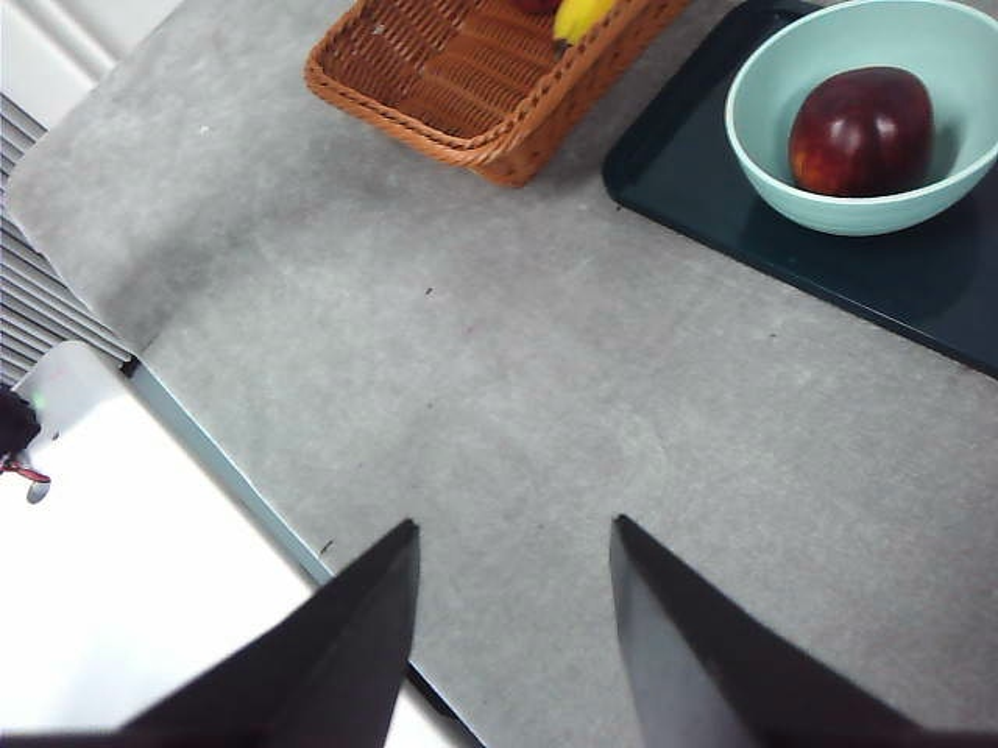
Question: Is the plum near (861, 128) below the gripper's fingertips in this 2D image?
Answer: No.

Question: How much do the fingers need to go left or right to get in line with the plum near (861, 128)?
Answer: Right 14.9 centimetres.

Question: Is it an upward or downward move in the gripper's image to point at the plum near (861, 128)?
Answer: Up.

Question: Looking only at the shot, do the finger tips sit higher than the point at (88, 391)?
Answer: No.

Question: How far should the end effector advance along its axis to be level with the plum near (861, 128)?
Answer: Approx. 21.4 centimetres.

